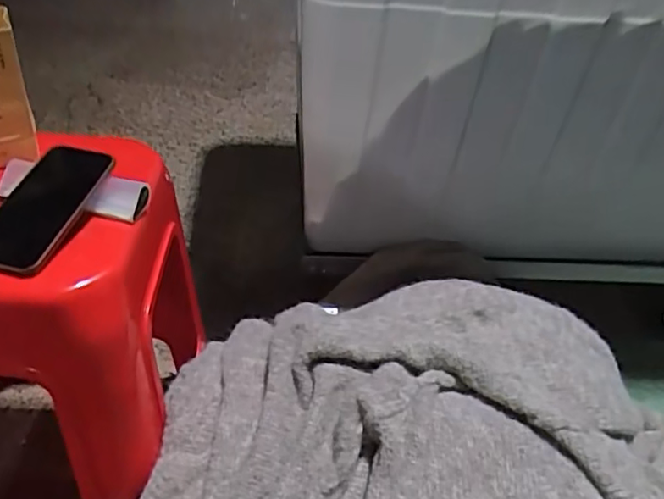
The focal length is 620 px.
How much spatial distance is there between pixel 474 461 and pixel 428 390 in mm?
77

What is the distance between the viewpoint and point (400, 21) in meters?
0.79

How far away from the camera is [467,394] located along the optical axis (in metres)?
0.66

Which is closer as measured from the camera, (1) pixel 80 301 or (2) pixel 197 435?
(1) pixel 80 301

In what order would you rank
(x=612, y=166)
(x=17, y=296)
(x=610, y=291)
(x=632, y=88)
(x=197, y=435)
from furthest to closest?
(x=610, y=291), (x=612, y=166), (x=632, y=88), (x=197, y=435), (x=17, y=296)

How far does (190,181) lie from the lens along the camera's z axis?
4.875 feet

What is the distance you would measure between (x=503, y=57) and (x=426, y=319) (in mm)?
359

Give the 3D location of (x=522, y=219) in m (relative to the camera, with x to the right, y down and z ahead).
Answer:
(0.318, -0.049, 1.069)

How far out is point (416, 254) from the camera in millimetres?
1070

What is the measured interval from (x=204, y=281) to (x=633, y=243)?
0.81 meters

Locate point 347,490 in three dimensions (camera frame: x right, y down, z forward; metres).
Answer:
(0.015, 0.232, 0.598)

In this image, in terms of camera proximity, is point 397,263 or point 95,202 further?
point 397,263

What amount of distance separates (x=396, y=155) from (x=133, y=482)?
0.60 m

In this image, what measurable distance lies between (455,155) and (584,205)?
250 mm

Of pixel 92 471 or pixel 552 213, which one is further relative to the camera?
pixel 552 213

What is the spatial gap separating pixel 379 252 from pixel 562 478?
0.52 meters

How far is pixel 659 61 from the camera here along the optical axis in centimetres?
86.3

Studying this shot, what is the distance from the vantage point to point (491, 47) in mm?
821

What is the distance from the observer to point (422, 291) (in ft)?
2.90

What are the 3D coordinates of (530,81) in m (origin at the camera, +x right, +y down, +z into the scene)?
(0.271, -0.230, 0.877)

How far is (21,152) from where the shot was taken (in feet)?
2.11

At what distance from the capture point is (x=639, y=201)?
104.9 cm

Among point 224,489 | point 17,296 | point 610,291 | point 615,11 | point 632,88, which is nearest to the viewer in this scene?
point 17,296
